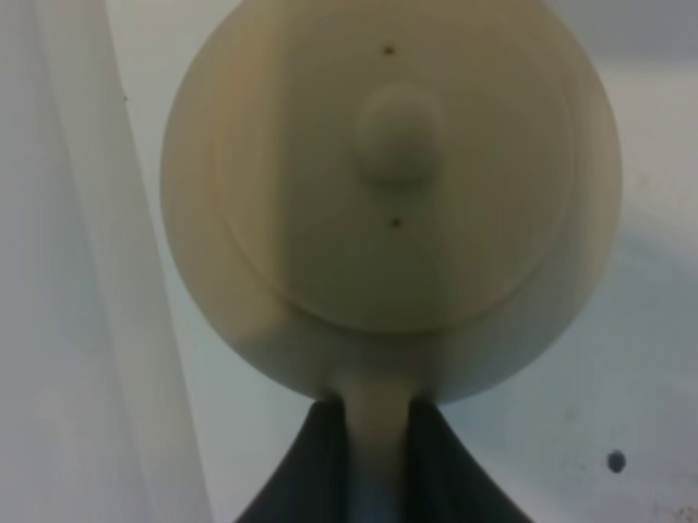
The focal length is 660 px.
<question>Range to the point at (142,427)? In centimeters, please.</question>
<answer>Maybe 35.2cm.</answer>
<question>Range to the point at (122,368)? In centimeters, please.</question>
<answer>Maybe 34.3cm.</answer>
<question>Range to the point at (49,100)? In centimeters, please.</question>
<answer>Maybe 31.2cm.</answer>
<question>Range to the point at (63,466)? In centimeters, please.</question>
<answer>Maybe 38.5cm.</answer>
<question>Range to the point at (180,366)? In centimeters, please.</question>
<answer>Maybe 32.7cm.</answer>
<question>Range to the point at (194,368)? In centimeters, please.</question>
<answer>Maybe 32.2cm.</answer>
